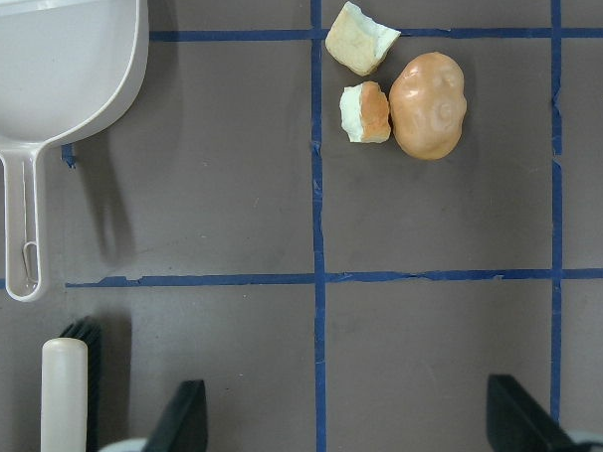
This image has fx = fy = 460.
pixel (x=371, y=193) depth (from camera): 46 cm
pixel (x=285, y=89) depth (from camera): 45 cm
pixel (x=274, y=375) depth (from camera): 46 cm
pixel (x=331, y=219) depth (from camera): 46 cm
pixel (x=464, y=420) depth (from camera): 47 cm
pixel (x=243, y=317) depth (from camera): 46 cm
